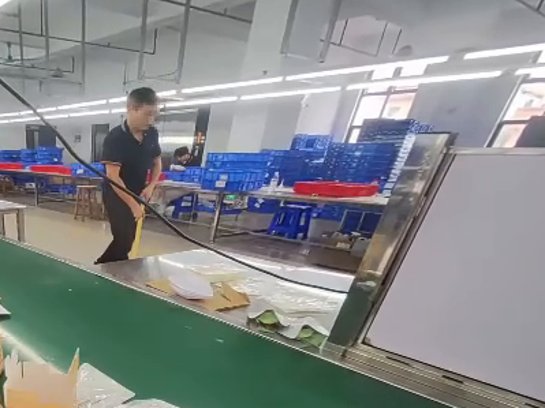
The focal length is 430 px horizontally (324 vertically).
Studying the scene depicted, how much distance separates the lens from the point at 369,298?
851 millimetres

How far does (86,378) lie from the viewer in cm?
53.4

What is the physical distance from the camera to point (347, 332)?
87.5cm

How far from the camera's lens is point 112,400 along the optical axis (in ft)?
1.581

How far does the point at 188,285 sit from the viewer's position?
44.96 inches

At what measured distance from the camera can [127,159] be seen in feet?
9.117

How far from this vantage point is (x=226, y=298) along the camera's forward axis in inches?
42.89
